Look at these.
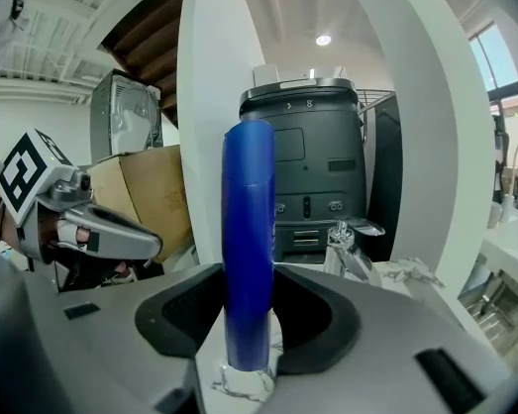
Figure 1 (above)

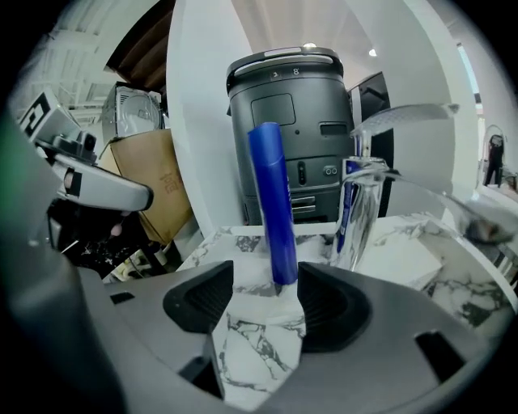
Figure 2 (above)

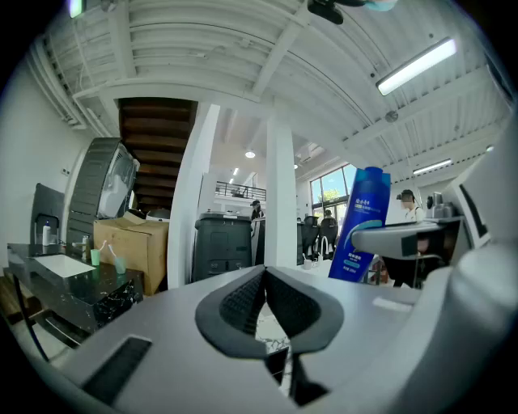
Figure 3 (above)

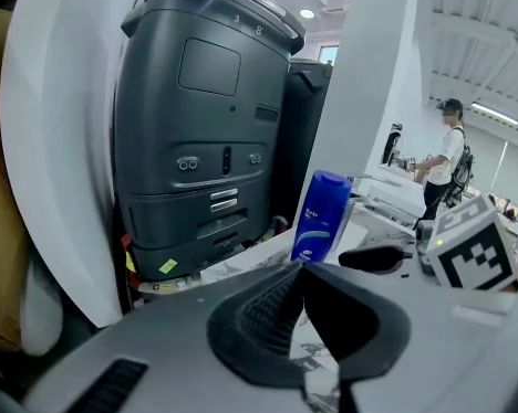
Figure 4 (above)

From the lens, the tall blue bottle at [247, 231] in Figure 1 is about 74 mm away.
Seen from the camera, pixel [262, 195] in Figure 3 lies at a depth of 7127 mm.
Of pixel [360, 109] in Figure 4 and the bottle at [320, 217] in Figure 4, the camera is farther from pixel [360, 109] in Figure 4.
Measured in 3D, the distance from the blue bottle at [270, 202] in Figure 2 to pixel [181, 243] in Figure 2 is 931 mm.
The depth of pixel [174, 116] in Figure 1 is 1925 mm.
